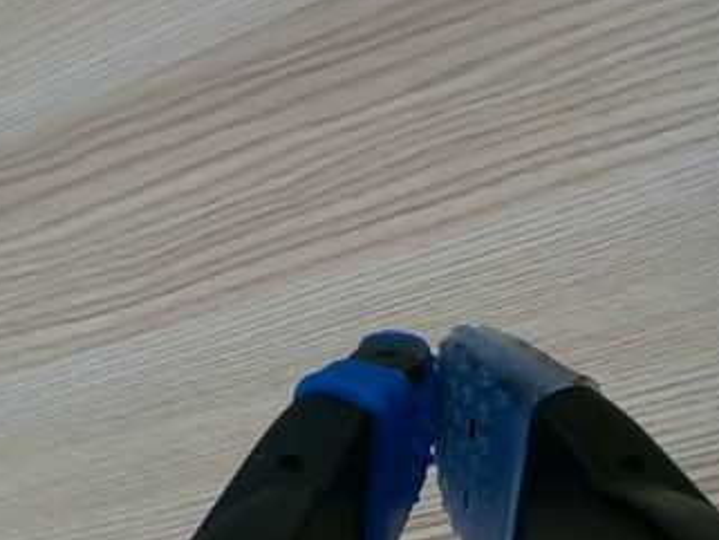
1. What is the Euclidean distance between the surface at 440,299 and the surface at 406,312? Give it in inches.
0.3
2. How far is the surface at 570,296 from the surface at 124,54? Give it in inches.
6.4
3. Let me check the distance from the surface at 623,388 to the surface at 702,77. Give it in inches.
2.9
